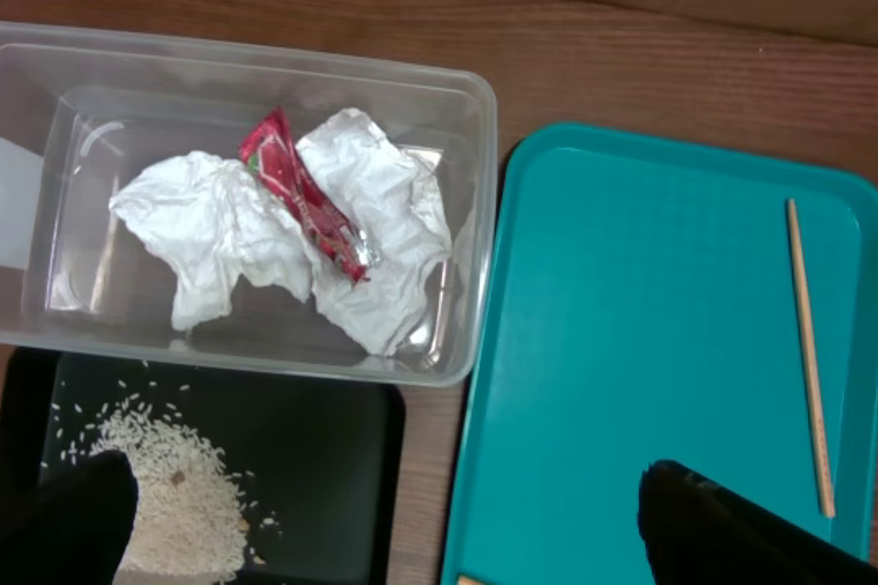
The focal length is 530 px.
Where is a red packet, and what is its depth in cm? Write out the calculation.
Location: (270, 160)
Edges: (256, 127), (358, 281)
Size in the image = sqrt((358 - 256)^2 + (281 - 127)^2) = 185 px
Real size ≈ 12.8 cm
Distance = focal length * real size / size in the image = 530 * 12.8 / 185 = 36.7 cm
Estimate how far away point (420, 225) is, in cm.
38.2
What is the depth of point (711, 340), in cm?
40.5
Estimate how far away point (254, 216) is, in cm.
37.3
